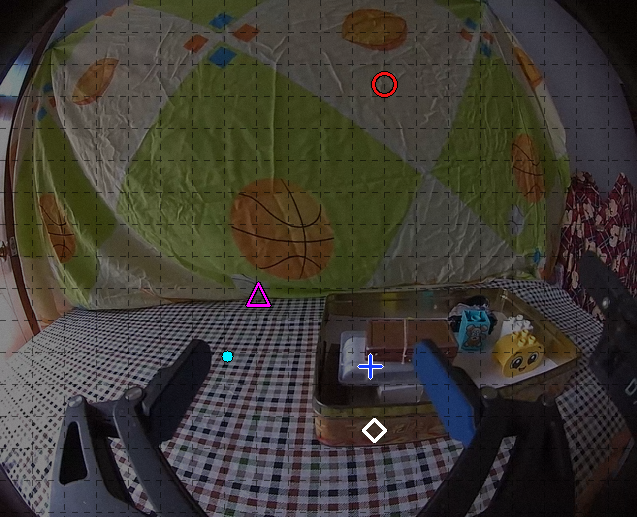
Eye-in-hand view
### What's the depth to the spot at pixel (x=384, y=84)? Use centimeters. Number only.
30

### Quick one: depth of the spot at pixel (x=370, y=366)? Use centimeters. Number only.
18

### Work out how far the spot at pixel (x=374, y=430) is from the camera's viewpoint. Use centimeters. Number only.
15

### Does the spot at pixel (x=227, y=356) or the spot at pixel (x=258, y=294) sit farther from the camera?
spot at pixel (x=258, y=294)

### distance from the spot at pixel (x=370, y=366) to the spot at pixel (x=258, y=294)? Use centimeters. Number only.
29

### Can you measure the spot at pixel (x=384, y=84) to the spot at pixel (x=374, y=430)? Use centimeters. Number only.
45

